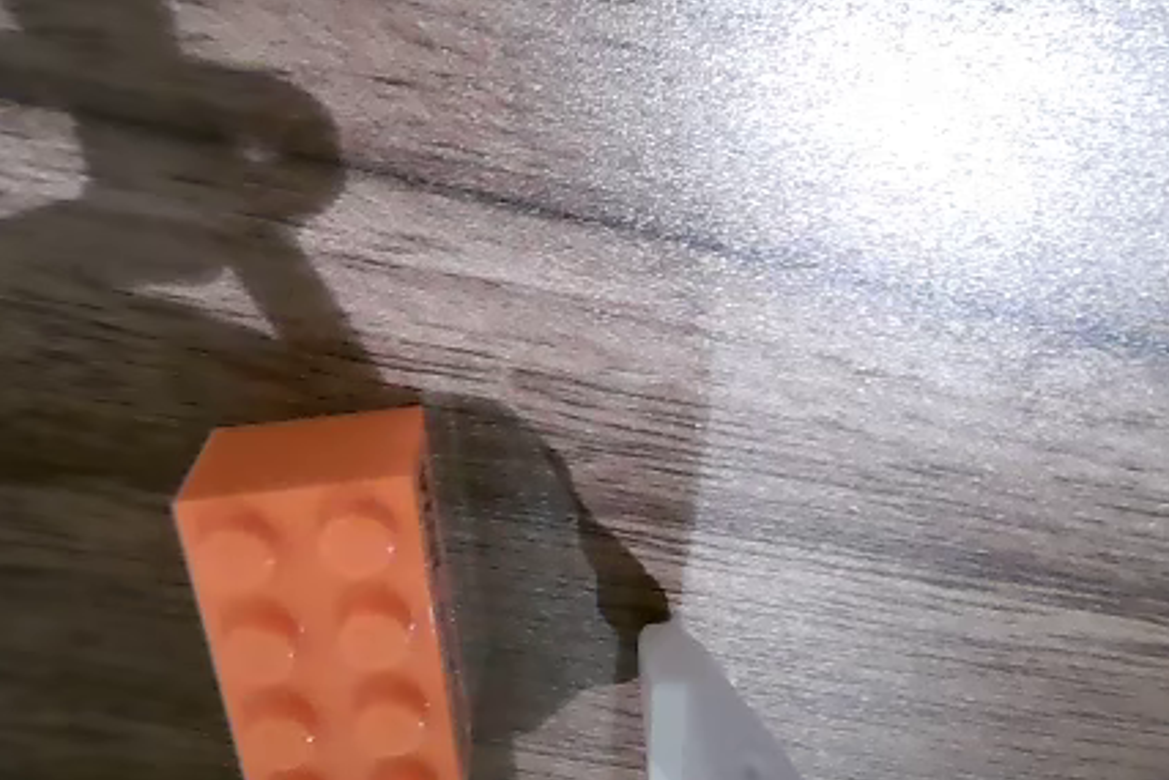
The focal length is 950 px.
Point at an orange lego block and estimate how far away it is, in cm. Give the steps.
Location: (305, 515)
Edge pixels: (209, 645), (437, 615)
Apparent span = √((437 − 209)² + (645 − 615)²) = 230 px
Real span ≈ 1.6 cm
Depth = focal length × real span ÷ apparent span = 950 × 1.6 ÷ 230 = 6.6 cm
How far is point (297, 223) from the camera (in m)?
0.067
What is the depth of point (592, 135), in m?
0.067
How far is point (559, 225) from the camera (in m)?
0.069
